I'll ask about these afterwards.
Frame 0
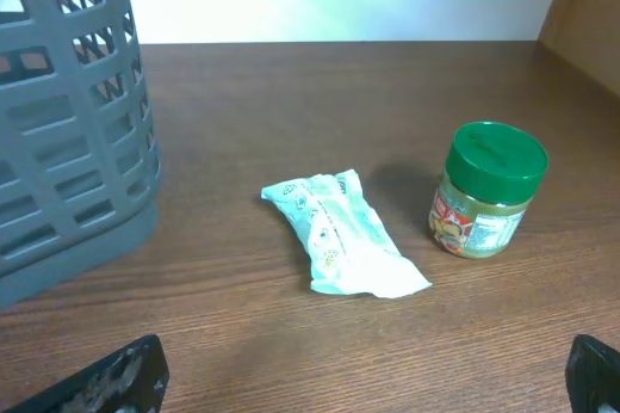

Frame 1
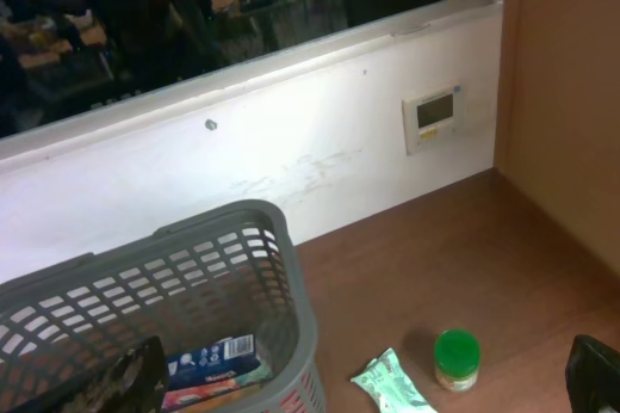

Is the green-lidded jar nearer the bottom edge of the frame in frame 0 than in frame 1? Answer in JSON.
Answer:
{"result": "no"}
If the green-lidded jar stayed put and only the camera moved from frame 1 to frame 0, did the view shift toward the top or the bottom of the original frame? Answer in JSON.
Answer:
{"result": "the bottom"}
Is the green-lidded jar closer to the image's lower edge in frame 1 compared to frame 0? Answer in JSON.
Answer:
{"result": "yes"}
